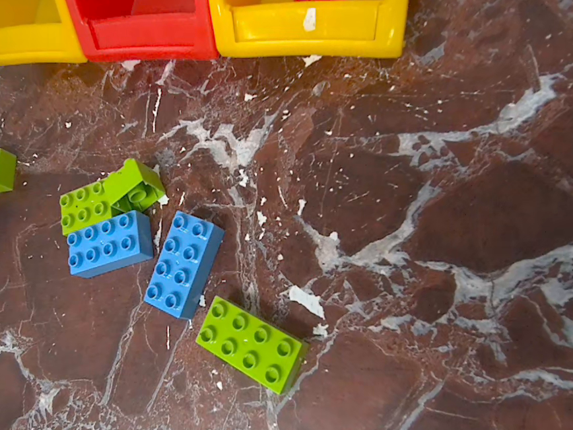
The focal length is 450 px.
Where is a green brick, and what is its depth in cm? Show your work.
Position in the image: (252, 345)
Endpoints: (204, 321), (297, 372)
Apparent size = √((297 - 204)² + (372 - 321)²) = 106 px
Real size ≈ 6.6 cm
Depth = focal length · real size / apparent size = 450 · 6.6 / 106 = 28.0 cm
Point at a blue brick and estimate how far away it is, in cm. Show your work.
Position in the image: (181, 271)
Endpoints: (167, 313), (201, 220)
Apparent size = √((201 - 167)² + (313 - 220)²) = 99 px
Real size ≈ 6.3 cm
Depth = focal length · real size / apparent size = 450 · 6.3 / 99 = 28.6 cm
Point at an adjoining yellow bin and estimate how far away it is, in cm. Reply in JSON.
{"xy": [265, 24], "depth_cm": 28.4}
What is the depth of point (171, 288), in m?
0.304
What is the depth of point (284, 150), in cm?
30.8
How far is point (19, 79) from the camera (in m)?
0.437
